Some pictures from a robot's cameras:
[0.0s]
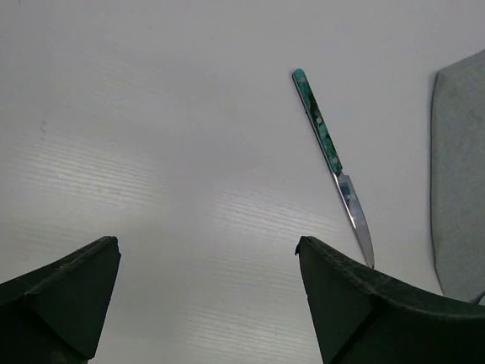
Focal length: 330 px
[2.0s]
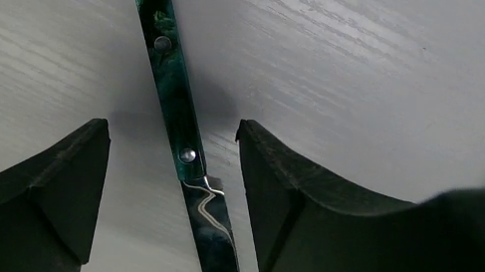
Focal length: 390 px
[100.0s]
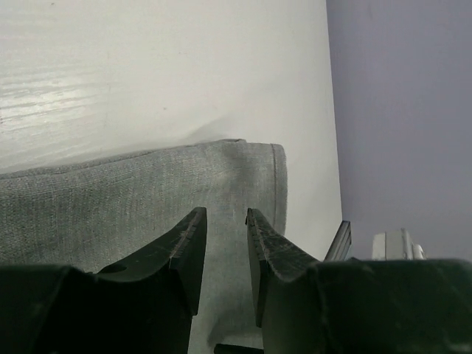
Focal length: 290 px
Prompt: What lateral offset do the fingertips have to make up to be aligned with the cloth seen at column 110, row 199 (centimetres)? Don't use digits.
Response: Left: seven centimetres

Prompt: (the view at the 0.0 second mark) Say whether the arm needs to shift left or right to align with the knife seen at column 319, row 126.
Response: Right

